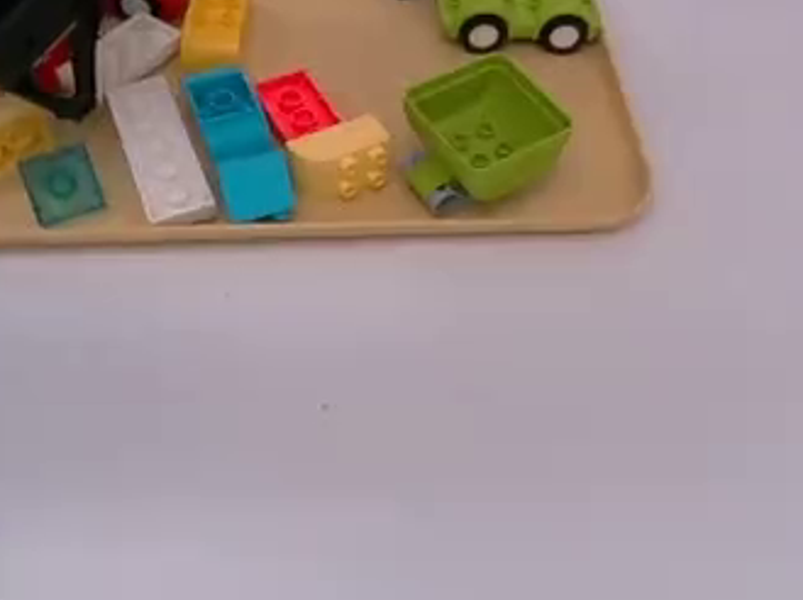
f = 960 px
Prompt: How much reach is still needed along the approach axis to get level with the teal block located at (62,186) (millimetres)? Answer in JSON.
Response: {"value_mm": 345}

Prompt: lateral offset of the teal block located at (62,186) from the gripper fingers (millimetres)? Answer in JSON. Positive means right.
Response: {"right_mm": -185}

